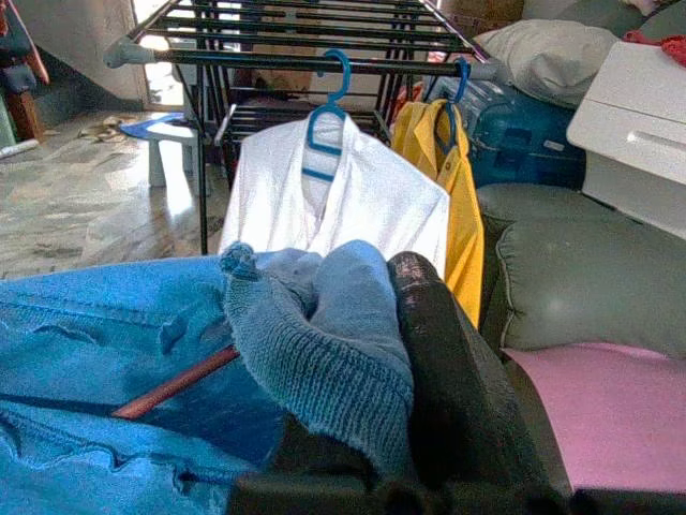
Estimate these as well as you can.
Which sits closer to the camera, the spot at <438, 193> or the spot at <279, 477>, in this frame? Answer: The spot at <279, 477>.
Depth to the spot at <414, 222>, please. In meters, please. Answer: About 0.624 metres.
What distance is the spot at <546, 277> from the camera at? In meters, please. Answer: About 0.740 metres.
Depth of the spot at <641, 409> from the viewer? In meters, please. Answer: About 0.644 metres.
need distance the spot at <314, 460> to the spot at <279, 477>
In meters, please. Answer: About 0.007 metres.
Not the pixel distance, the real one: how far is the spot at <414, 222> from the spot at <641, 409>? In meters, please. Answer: About 0.442 metres.
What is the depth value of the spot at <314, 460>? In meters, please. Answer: About 0.063 metres.
